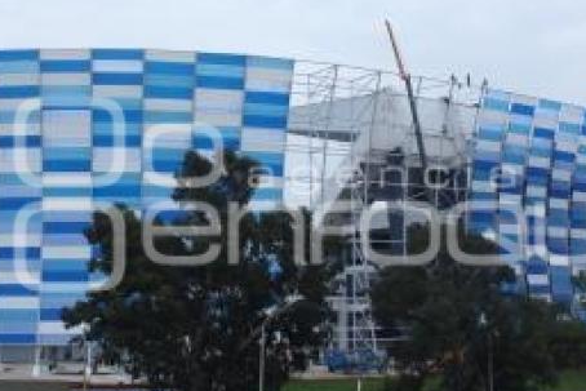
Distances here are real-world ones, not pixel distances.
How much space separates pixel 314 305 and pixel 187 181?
7.34 metres

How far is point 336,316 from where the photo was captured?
47.3m

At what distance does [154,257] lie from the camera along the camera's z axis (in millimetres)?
43476

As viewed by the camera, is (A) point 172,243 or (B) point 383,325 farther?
(B) point 383,325

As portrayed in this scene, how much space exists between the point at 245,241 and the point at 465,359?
11718 millimetres

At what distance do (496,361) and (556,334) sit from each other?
5.21 meters

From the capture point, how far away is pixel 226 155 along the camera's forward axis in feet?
149

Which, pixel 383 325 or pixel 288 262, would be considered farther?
pixel 383 325

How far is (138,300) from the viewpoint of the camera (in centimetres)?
4288

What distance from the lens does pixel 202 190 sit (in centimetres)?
4458

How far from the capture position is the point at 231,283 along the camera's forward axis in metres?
43.6

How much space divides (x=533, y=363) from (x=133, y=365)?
1802 centimetres

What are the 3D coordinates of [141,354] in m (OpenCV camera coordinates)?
(-6.03, 6.32, 43.54)

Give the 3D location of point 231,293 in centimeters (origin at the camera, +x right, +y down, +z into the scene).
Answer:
(-245, 392, 4377)

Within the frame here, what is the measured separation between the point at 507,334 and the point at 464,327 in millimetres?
2131

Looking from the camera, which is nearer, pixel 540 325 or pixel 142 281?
pixel 142 281

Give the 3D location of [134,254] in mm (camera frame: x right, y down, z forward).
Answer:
(-6263, 2359, 43373)

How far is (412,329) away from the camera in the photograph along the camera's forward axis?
49.5 metres

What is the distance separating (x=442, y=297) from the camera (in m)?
48.5

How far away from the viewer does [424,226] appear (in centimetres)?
5552

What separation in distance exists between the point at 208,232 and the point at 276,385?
6.78m
